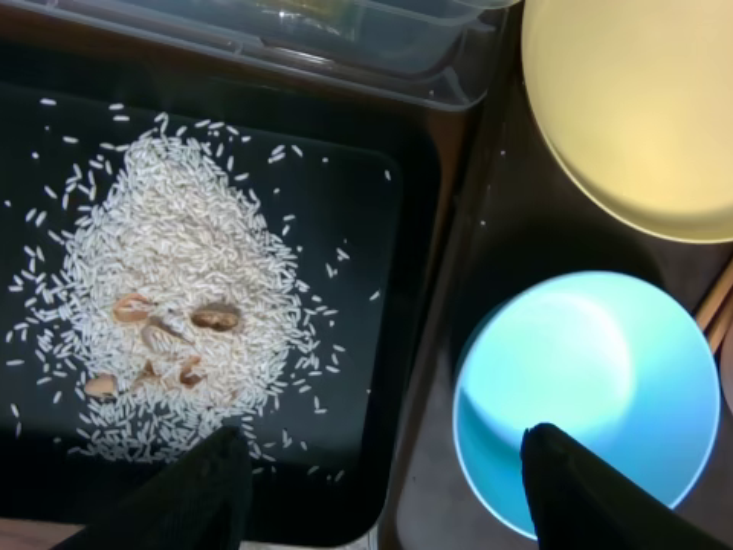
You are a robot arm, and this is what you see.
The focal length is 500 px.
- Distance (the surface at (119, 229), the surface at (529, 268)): 20 centimetres
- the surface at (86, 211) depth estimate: 23 centimetres
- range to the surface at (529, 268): 25 centimetres
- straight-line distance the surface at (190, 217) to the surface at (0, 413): 13 centimetres
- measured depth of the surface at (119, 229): 23 centimetres
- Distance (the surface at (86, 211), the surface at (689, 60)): 31 centimetres
